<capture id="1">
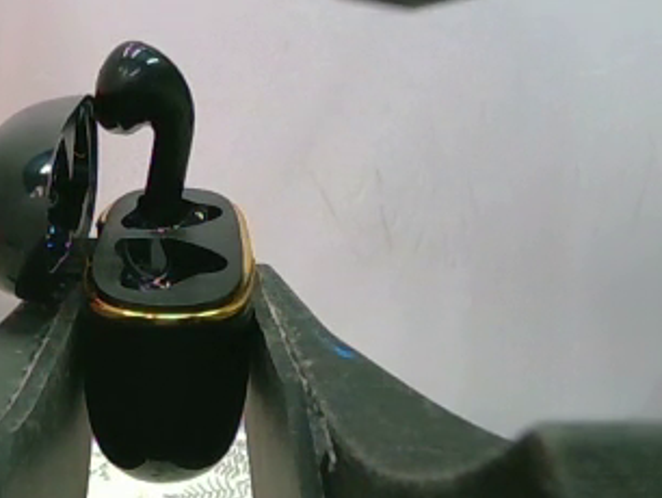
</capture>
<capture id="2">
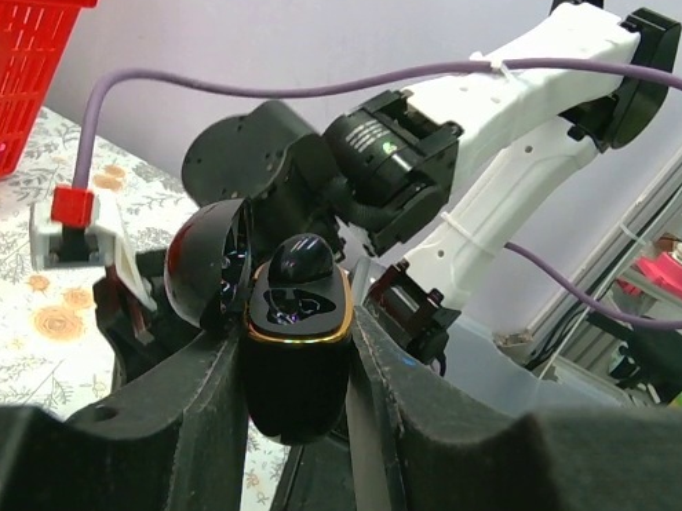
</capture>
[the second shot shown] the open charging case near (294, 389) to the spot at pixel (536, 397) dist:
0.743 m
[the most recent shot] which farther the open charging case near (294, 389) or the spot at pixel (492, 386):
the spot at pixel (492, 386)
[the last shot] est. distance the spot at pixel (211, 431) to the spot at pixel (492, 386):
0.718 m
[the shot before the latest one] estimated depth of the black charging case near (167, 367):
0.112 m
